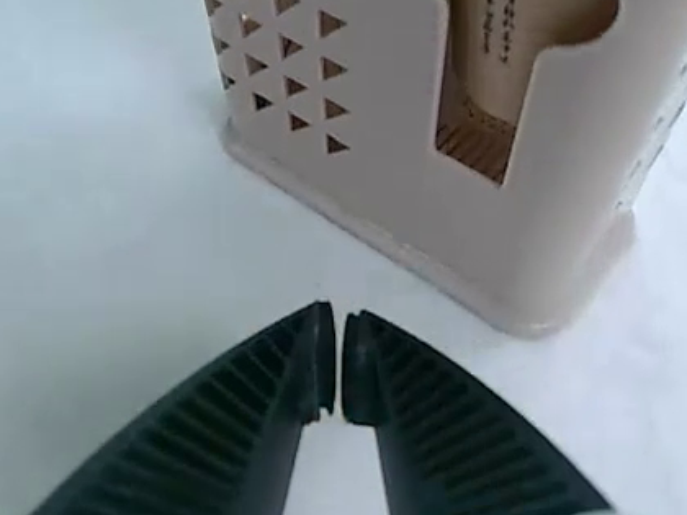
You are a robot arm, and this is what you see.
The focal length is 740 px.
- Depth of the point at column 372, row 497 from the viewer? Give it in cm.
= 20.4
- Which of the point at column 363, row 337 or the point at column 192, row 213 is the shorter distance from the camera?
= point at column 363, row 337
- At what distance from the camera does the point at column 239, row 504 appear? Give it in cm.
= 8.9
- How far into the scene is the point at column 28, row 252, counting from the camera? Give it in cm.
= 25.1
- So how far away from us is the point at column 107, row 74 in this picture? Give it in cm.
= 30.6
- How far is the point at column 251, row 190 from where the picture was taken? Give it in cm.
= 26.4
